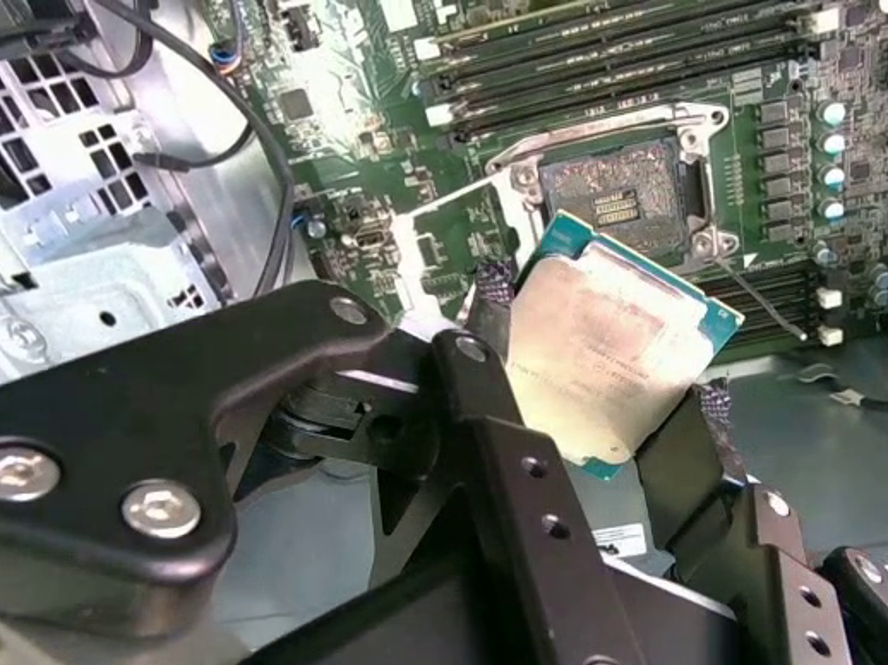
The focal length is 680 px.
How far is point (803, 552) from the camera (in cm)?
11.0
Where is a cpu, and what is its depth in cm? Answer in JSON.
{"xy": [619, 352], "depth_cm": 14.3}
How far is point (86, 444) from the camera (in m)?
0.062
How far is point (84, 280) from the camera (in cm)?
23.8
